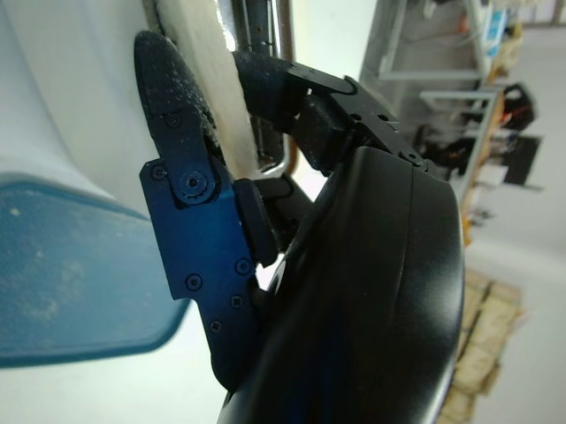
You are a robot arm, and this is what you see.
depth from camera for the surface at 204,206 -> Depth: 71mm.
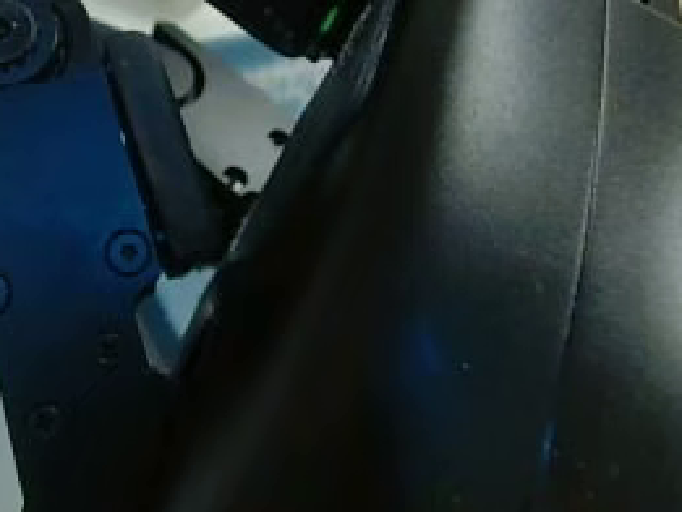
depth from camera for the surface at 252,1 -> Depth: 93mm.
